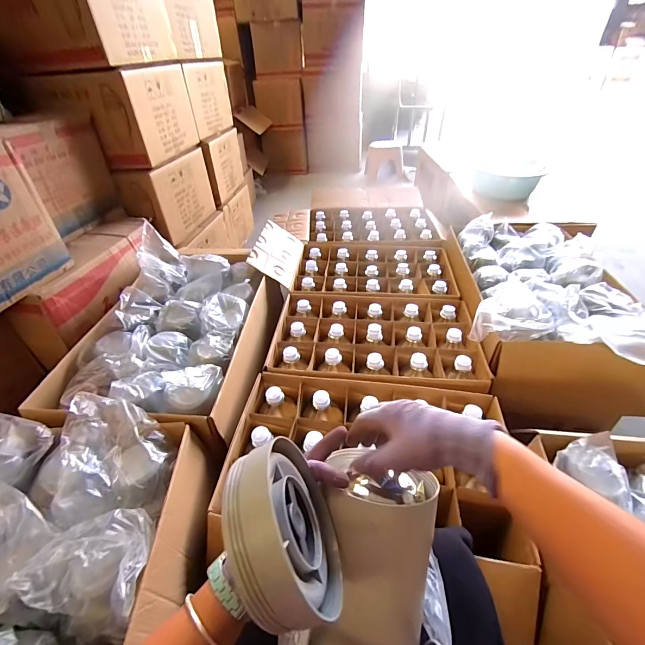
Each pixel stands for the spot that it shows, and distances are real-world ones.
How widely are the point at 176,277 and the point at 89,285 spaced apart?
252 mm

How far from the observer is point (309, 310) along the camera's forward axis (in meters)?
1.162

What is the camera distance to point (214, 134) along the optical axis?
1821 mm

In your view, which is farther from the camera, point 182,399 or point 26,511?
point 182,399

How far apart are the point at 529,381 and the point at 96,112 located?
1.778 meters

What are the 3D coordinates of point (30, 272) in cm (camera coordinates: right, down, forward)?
(-76.1, -13.0, 91.6)

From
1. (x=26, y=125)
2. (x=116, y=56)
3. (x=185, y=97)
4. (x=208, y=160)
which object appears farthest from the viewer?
(x=208, y=160)

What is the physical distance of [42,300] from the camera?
37.48 inches

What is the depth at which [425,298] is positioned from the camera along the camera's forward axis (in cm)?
117.4

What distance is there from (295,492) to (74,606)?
0.450m

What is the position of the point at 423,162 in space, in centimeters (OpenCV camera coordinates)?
(71.4, -113.2, 247.7)

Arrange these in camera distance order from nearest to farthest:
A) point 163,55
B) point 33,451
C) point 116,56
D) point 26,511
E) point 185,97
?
point 26,511 < point 33,451 < point 116,56 < point 163,55 < point 185,97

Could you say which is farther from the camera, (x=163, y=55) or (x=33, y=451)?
(x=163, y=55)

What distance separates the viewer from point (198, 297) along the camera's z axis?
112.4 centimetres

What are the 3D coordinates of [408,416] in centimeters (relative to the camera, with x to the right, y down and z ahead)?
(8.8, 9.7, 36.1)

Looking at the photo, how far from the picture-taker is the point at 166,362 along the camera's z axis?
2.936 ft

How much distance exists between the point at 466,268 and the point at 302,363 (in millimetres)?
675

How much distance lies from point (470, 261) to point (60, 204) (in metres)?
1.403

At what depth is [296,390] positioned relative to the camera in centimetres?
90.5

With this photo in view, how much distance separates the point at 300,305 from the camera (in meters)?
1.165

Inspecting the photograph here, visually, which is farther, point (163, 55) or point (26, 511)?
point (163, 55)

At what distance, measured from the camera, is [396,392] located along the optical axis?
0.885 meters

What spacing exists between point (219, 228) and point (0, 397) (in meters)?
1.186
